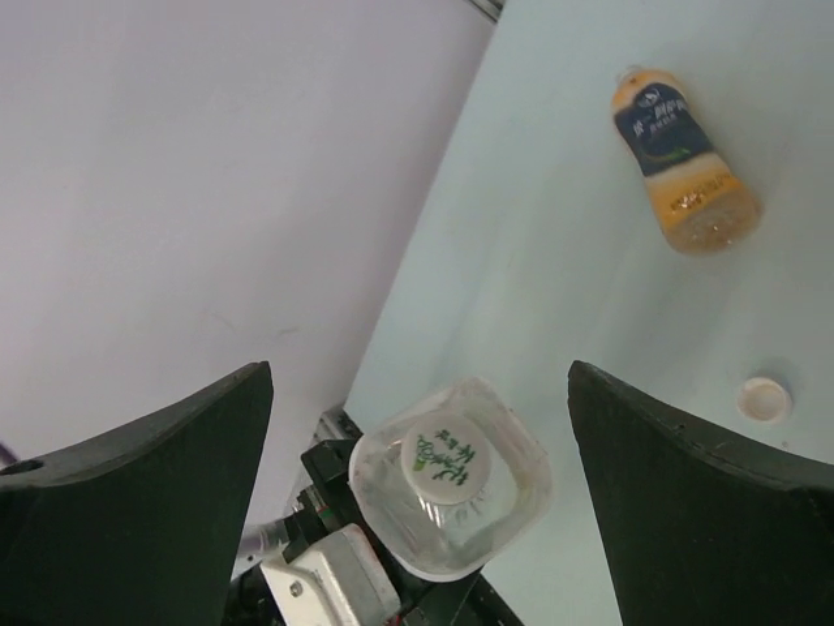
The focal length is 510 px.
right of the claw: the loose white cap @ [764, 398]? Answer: Yes
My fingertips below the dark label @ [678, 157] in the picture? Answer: Yes.
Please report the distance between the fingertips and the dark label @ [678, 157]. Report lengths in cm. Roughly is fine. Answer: Looks like 35 centimeters.
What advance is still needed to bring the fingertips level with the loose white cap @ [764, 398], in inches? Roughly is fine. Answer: Around 4 inches to go.
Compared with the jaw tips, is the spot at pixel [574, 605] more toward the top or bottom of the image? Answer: The spot at pixel [574, 605] is nearer the bottom of the image than the jaw tips.
